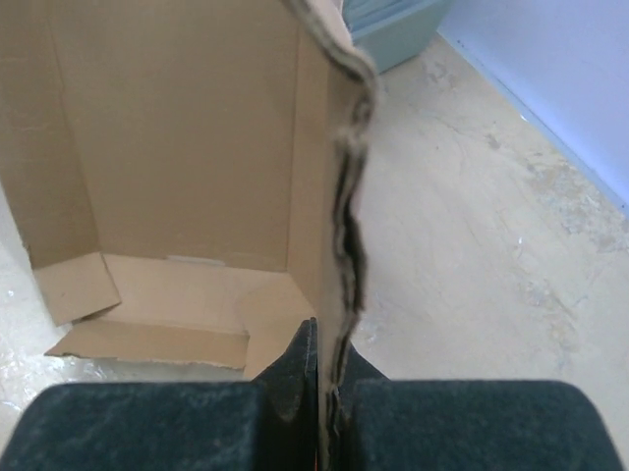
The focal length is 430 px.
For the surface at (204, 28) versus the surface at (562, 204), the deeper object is the surface at (562, 204).
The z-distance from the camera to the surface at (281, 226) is 38 centimeters.
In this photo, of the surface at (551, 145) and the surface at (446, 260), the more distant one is the surface at (551, 145).
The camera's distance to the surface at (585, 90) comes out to 52 centimeters.
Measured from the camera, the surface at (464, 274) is 45 centimeters away.
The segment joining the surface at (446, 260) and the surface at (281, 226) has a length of 19 centimeters.
